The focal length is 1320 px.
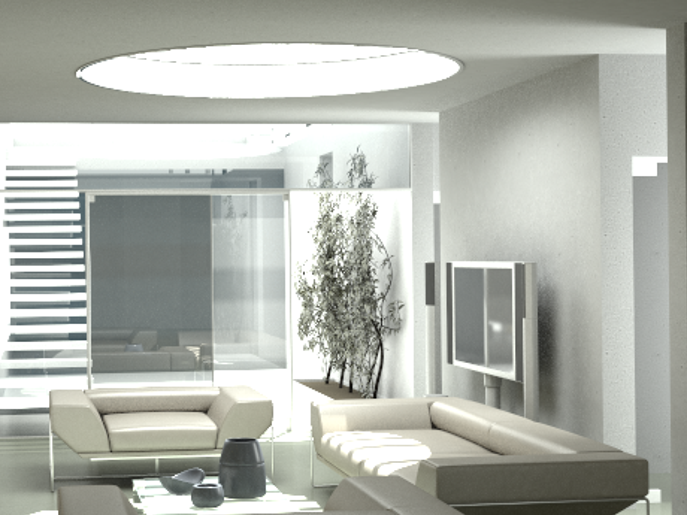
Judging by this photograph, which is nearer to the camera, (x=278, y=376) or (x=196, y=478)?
(x=196, y=478)

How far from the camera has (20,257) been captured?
1111cm

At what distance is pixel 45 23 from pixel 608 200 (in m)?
3.51

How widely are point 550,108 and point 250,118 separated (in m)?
3.29

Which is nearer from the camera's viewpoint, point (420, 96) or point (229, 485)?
point (229, 485)

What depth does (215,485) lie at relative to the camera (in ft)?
23.1

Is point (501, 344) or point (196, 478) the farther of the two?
point (501, 344)

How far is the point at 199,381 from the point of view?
11.4 meters

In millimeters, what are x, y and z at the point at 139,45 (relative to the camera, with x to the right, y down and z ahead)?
(-1126, -1173, 7250)

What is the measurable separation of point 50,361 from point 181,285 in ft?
4.28

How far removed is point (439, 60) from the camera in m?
8.94

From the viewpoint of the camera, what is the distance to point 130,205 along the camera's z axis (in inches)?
444

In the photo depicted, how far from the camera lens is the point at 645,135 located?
8.09 m

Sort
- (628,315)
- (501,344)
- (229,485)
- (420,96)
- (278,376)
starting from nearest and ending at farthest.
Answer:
(229,485)
(628,315)
(501,344)
(420,96)
(278,376)

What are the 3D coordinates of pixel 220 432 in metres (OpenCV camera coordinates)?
(-0.82, 1.16, 8.74)

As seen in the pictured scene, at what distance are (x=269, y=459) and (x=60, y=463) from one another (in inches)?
61.6

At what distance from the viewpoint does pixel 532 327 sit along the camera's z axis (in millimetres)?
8269

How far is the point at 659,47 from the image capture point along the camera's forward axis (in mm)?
7815

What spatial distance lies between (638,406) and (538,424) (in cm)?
111

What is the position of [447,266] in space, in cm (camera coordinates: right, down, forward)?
(78, 7, 1016)

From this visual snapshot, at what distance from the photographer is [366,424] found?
8479 mm

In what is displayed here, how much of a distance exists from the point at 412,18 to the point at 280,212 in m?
5.07

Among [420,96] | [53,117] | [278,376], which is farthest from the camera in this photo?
[278,376]
